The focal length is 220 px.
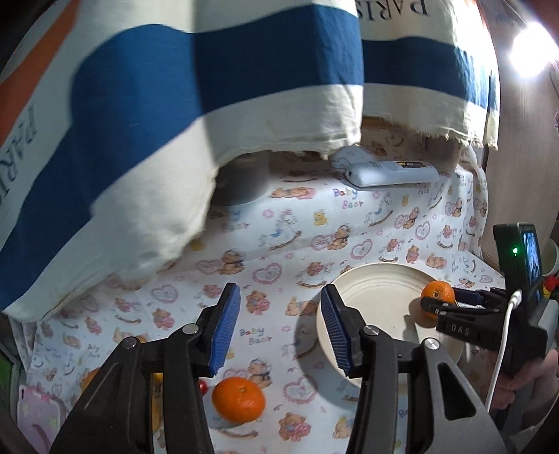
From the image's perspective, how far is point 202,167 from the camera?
0.393ft

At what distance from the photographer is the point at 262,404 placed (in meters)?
0.150

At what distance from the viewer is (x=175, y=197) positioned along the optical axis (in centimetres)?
9.1

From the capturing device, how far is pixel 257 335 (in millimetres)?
245

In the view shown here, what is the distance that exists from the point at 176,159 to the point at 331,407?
0.797 ft

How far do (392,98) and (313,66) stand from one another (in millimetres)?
169

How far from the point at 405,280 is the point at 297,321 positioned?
17.1cm

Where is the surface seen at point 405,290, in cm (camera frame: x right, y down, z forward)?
(18.4, 8.3, 26.5)

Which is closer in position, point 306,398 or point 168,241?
point 168,241

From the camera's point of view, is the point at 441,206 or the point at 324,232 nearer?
the point at 324,232

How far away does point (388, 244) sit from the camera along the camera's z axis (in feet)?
0.967

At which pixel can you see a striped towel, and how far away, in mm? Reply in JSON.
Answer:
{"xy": [175, 105], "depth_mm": 86}

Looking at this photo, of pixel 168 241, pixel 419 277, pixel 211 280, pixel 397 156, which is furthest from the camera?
pixel 397 156

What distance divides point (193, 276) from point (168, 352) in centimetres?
17.8

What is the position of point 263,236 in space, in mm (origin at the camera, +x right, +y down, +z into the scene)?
(-15, 4, 224)

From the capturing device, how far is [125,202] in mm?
76

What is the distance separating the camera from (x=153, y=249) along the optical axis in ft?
0.297

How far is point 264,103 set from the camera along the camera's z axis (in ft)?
0.444

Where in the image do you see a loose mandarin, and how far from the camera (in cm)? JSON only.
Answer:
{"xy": [238, 400], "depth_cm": 14.3}
